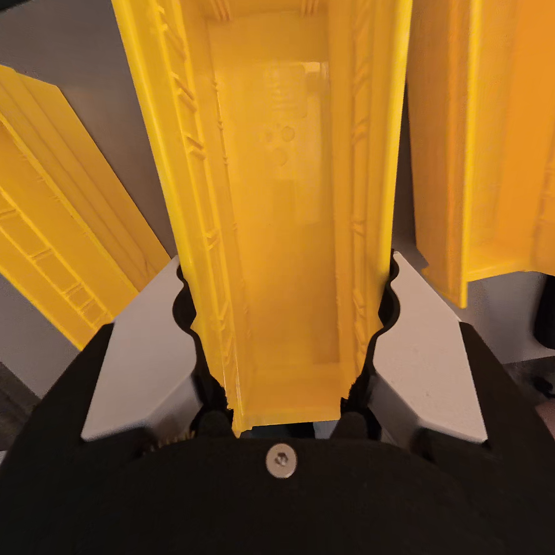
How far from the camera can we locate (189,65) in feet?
0.449

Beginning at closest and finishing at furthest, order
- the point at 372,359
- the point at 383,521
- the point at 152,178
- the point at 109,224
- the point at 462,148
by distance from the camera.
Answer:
the point at 383,521 < the point at 372,359 < the point at 462,148 < the point at 109,224 < the point at 152,178

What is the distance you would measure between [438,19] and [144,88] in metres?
0.207

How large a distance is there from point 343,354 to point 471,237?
22.3cm

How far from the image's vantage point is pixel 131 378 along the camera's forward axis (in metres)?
0.072

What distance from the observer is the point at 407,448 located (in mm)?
63

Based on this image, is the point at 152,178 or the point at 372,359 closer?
the point at 372,359

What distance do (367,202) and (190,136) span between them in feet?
0.302

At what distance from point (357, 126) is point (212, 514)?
6.04 inches

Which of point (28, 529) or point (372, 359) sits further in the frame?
point (372, 359)

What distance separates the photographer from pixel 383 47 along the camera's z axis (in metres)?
0.100

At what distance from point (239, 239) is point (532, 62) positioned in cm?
28.9

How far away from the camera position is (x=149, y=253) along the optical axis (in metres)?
0.316

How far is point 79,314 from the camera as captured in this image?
0.312 metres

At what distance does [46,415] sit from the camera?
0.213 feet

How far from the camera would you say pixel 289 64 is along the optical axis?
0.548ft

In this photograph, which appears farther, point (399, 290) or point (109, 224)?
point (109, 224)

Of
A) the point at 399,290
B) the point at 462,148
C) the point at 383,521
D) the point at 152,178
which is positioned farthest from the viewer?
the point at 152,178

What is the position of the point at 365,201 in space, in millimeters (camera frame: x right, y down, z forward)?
(44, -38, 131)

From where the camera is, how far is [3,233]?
268mm

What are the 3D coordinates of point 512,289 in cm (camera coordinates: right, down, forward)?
(32.9, 1.6, 36.2)

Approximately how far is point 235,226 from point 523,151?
280 mm

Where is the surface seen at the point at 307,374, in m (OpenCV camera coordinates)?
(0.026, 0.084, 0.232)
